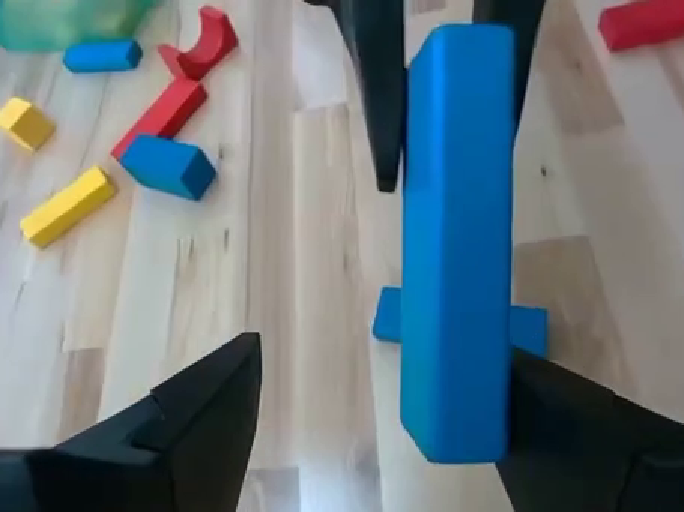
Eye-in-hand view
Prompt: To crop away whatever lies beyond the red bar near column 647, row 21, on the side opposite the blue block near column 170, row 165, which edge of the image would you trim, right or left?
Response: right

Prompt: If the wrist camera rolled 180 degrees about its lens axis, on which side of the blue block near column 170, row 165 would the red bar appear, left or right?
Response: left

